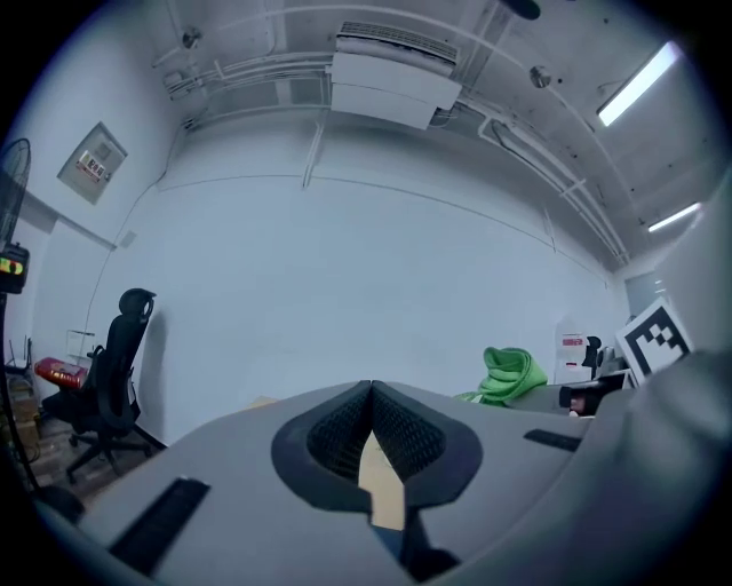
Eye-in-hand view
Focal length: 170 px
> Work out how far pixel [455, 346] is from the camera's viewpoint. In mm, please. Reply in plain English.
Pixel [455, 346] sits 966mm from the camera.
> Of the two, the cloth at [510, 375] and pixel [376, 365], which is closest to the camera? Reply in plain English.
Between the cloth at [510, 375] and pixel [376, 365], the one more in the foreground is the cloth at [510, 375].
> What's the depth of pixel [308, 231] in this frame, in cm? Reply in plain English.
From the viewpoint of this photo, pixel [308, 231] is 100.2cm away.
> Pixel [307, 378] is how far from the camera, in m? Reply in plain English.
Seen from the camera, pixel [307, 378] lies at a depth of 0.818m.
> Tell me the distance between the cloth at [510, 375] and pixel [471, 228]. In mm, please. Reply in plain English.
distance from the cloth at [510, 375] to pixel [471, 228] is roughly 1381mm
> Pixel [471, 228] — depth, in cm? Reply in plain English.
Pixel [471, 228] is at a depth of 119.1cm.
